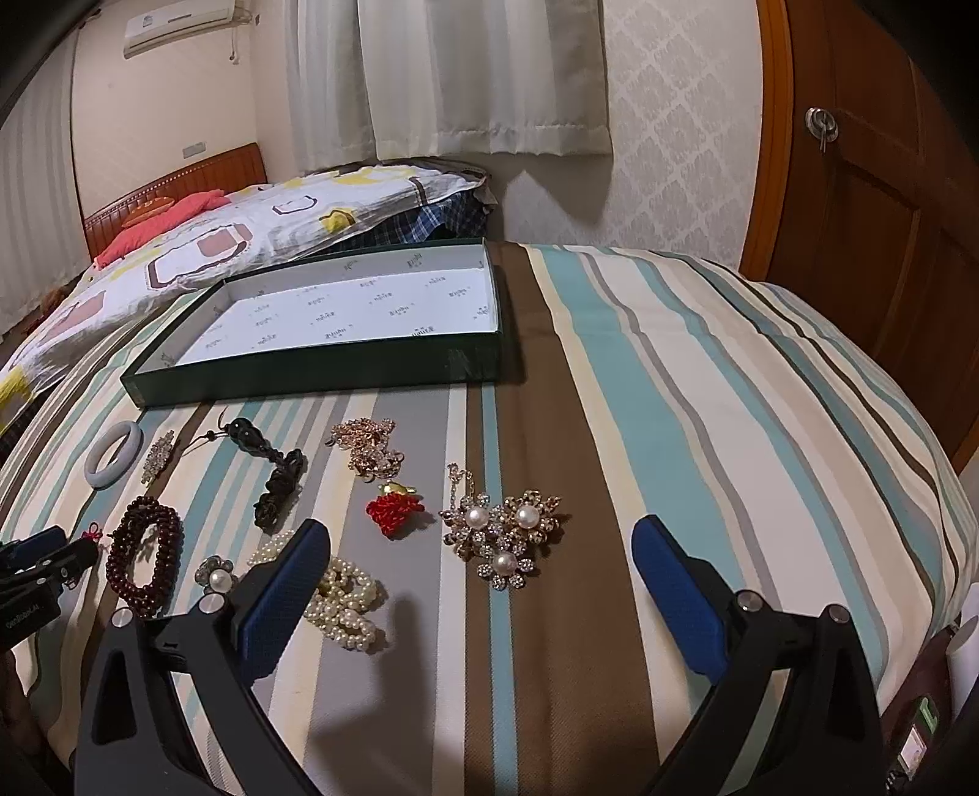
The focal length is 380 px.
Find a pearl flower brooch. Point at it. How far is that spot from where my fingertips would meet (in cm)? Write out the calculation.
Where the fingertips would meet: pixel (481, 523), depth ~ 12.9 cm
Pearl flower brooch: pixel (505, 533), depth ~ 14.3 cm
Ahead = object depth - fingertip depth = 14.3 - 12.9 = 1.4 cm
Right of the fingertips ~ 1.0 cm
Down from the fingertips ~ 0.8 cm
Straight-line distance = sqrt(ahead**2 + right**2 + down**2) = sqrt(1.4**2 + 1.0**2 + 0.8**2) = 1.9 cm
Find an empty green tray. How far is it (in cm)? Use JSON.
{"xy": [306, 380], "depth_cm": 22.8}
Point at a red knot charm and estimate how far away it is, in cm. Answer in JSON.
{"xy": [395, 509], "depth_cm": 15.5}
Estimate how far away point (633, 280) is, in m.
0.358
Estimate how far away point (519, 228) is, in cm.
97.0
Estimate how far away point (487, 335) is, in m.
0.211
